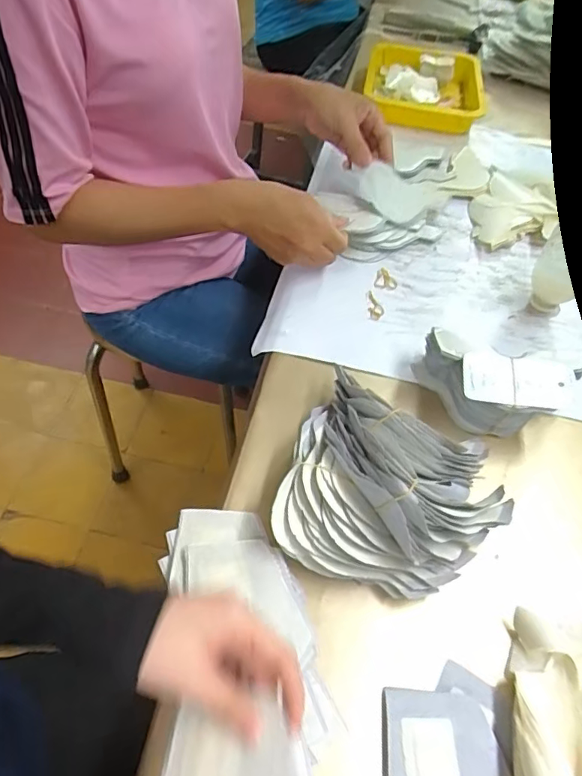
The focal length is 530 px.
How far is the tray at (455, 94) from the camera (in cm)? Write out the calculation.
Endpoints: (363, 84), (485, 103)
Real span ≈ 20.5 cm
Span in the image = √((485 − 363)² + (103 − 84)²) = 123 px
Distance = focal length × real span ÷ span in the image = 530 × 20.5 ÷ 123 = 88.3 cm
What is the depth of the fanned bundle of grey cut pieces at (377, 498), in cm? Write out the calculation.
Endpoints: (307, 416), (507, 524)
Real span ≈ 19.4 cm
Span in the image = √((507 − 307)² + (524 − 416)²) = 227 px
Distance = focal length × real span ÷ span in the image = 530 × 19.4 ÷ 227 = 45.3 cm
